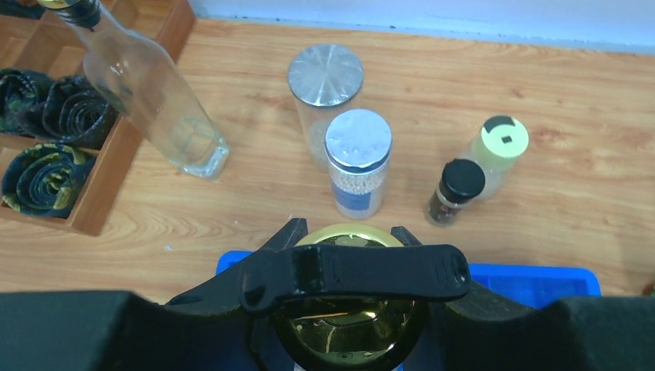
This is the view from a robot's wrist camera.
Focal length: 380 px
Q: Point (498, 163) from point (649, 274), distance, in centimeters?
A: 23.2 cm
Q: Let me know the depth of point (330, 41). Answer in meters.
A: 0.548 m
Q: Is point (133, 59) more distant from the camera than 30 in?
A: No
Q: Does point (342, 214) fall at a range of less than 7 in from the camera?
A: No
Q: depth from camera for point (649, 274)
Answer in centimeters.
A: 39.6 cm
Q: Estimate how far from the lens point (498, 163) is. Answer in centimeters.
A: 36.0 cm
